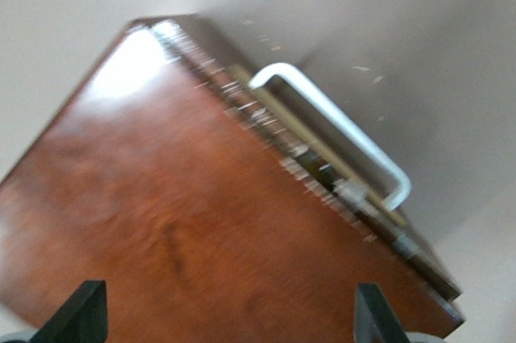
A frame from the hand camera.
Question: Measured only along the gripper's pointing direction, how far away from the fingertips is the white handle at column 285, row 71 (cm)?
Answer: ~19.3 cm

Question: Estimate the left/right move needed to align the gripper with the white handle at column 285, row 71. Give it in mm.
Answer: 32 mm to the right

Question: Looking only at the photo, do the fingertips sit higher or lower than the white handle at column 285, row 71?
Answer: lower

